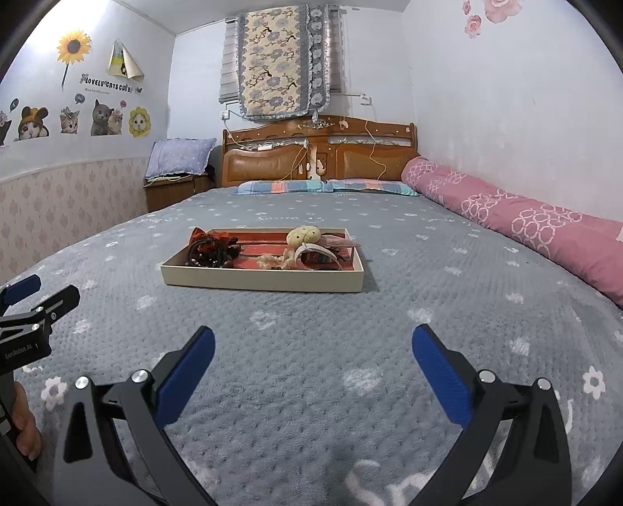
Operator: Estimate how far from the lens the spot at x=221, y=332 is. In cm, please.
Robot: ~25.7 cm
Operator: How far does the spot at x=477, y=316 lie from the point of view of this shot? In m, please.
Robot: ~0.257 m
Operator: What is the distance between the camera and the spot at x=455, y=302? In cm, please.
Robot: ~29.9 cm
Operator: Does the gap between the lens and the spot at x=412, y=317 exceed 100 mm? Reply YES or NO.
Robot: YES
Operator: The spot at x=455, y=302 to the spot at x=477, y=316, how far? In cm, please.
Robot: ~4.5 cm
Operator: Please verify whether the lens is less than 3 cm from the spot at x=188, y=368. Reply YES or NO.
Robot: NO
